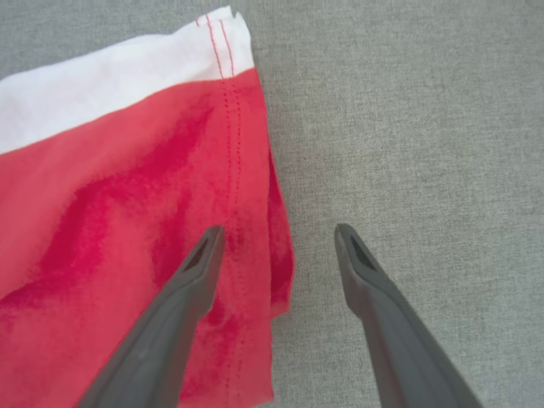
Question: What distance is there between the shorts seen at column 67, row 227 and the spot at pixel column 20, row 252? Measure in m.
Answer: Approximately 0.024 m.

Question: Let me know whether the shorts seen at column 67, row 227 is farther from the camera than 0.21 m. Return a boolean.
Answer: false

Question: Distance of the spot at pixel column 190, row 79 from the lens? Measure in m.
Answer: Its depth is about 0.143 m.

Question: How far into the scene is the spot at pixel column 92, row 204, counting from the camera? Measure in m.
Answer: The depth is 0.139 m.

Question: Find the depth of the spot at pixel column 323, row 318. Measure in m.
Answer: Roughly 0.130 m.

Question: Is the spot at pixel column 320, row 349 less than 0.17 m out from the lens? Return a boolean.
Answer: true

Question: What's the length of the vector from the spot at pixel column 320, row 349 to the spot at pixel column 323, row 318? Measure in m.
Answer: Approximately 0.016 m.

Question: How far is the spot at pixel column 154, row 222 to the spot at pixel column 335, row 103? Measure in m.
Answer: roughly 0.105 m

